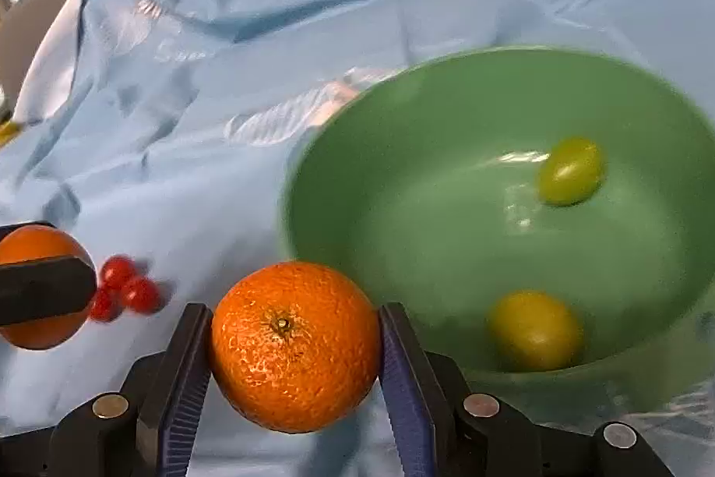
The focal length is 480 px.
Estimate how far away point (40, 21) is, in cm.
68.6
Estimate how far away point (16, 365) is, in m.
0.310
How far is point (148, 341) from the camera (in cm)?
28.8
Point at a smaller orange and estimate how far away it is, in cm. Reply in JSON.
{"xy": [294, 333], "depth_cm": 9.8}
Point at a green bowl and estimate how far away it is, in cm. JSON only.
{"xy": [415, 193], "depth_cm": 28.2}
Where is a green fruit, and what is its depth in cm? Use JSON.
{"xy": [571, 172], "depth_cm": 23.1}
